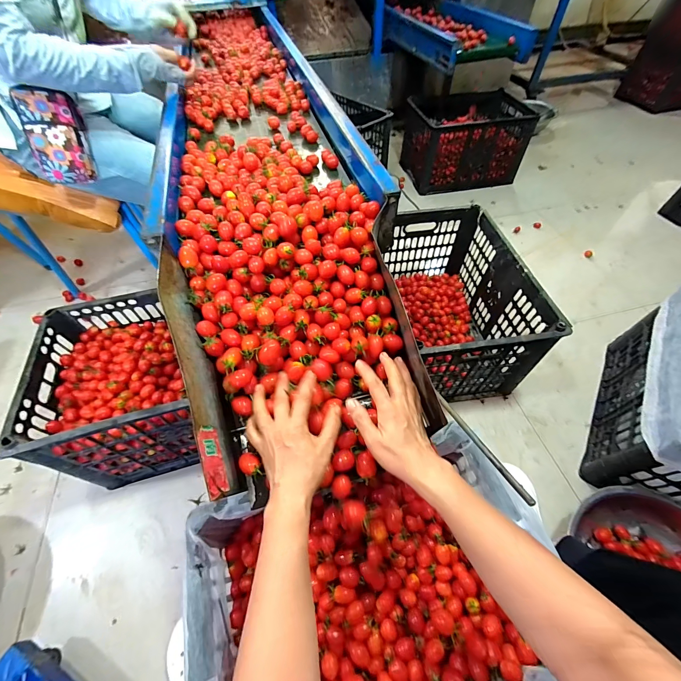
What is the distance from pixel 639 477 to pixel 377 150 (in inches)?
54.28

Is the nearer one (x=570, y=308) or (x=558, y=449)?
(x=558, y=449)

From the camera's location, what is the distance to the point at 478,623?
0.439 m

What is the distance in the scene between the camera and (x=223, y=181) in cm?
54.1

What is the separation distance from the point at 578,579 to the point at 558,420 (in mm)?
634

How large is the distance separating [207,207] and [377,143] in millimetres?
1079

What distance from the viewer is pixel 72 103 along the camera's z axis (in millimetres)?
654

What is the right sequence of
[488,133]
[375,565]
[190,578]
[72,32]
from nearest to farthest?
[190,578] < [375,565] < [72,32] < [488,133]

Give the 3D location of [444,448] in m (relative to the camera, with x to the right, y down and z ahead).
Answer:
(0.176, 0.183, 0.523)

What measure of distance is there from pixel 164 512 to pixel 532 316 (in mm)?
980

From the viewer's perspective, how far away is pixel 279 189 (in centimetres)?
51.4

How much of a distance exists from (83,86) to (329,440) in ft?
2.792

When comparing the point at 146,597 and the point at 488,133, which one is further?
the point at 488,133

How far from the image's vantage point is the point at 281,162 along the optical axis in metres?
0.569

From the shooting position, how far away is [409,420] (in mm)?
368

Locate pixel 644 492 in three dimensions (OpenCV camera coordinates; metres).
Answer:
(0.645, 0.323, 0.652)

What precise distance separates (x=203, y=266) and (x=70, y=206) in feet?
1.890

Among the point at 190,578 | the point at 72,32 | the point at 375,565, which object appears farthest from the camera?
the point at 72,32

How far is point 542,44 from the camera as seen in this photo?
4.824 feet

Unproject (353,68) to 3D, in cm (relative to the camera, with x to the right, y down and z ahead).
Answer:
(6.3, -128.2, 144.7)

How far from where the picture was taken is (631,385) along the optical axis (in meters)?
0.749

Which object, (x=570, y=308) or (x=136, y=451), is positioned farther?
(x=570, y=308)

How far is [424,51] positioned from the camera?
3.856 ft
